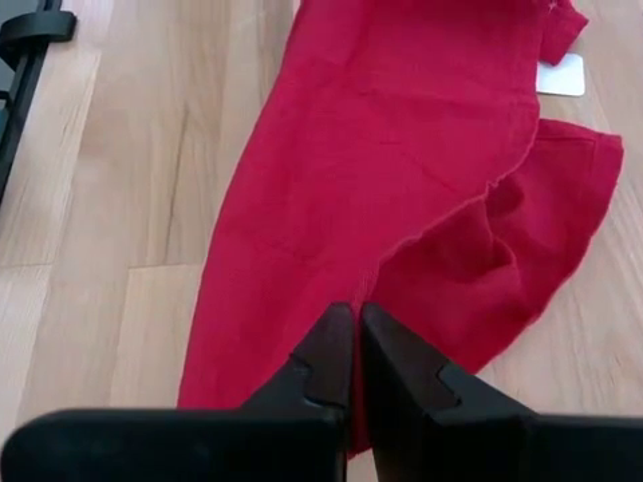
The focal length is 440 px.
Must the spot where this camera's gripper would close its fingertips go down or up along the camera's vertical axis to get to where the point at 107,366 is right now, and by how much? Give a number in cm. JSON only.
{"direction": "down", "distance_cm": 4.4}

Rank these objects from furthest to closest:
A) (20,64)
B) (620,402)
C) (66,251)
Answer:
(20,64) > (66,251) > (620,402)

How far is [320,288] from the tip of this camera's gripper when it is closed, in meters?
0.086

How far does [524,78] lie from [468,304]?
139 mm

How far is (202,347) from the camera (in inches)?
7.55

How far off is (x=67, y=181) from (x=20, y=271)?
0.195 feet

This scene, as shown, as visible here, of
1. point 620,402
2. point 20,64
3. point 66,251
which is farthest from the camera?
point 20,64

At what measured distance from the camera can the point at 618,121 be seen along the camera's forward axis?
0.823ft

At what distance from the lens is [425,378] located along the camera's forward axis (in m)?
0.068

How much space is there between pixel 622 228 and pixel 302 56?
19.5cm

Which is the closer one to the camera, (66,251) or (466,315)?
(466,315)

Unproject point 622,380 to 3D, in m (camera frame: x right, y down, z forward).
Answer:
(0.136, 0.063, 0.197)

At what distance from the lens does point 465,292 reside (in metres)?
0.197

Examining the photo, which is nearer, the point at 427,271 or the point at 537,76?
the point at 427,271

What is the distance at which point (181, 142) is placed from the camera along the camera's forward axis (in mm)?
268

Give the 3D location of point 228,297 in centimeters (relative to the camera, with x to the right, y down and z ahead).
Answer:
(-4.2, 2.6, 19.8)

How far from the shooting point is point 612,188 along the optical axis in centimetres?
22.3

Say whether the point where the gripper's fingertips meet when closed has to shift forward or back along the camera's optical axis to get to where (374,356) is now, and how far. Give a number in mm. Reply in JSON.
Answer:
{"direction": "back", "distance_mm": 24}

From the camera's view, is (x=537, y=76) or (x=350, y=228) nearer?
(x=350, y=228)

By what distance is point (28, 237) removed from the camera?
0.819 feet

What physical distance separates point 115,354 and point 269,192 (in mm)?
113

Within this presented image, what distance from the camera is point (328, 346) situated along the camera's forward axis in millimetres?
79

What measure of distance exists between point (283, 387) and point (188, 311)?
174mm

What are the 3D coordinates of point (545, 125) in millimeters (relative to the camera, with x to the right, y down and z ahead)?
(121, -63, 237)

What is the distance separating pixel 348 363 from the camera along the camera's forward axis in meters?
0.073

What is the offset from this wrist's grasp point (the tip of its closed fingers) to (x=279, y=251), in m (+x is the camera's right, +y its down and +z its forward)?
(-0.029, -0.014, 0.094)

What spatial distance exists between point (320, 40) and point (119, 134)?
0.453ft
